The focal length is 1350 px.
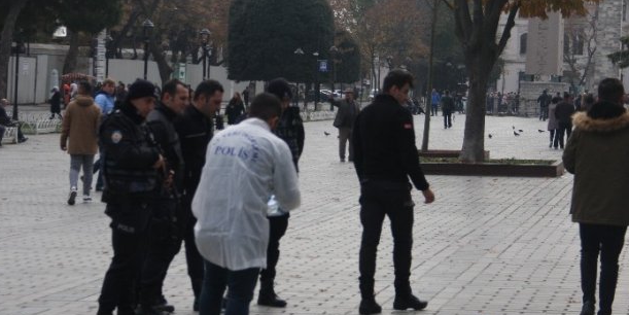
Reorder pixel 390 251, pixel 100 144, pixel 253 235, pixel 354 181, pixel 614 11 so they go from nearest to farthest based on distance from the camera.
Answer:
1. pixel 253 235
2. pixel 100 144
3. pixel 390 251
4. pixel 354 181
5. pixel 614 11

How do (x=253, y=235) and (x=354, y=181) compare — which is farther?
(x=354, y=181)

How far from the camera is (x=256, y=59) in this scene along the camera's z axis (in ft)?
218

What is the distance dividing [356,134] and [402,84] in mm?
463

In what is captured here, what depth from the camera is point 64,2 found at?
1755 inches

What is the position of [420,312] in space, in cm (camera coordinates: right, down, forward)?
(73, 107, 929)

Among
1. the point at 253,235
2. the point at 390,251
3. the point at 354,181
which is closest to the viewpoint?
the point at 253,235

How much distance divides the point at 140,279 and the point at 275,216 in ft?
3.58

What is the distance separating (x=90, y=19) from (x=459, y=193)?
26.9m

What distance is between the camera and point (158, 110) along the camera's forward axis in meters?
8.60

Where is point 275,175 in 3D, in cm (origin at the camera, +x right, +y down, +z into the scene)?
(-20, 9, 688)

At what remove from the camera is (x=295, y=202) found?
697 centimetres

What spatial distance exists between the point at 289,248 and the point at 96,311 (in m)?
4.01

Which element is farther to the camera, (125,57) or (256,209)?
(125,57)

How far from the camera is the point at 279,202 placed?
700cm

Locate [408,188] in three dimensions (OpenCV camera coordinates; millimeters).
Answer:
(634, 212, 9112)

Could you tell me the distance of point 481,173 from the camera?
2438 cm

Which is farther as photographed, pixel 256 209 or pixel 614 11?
pixel 614 11

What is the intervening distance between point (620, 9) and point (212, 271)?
68.2 m

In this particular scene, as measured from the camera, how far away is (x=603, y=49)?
236ft

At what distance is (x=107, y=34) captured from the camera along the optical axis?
200ft

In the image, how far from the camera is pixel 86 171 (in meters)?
17.2

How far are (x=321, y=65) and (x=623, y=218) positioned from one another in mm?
52413
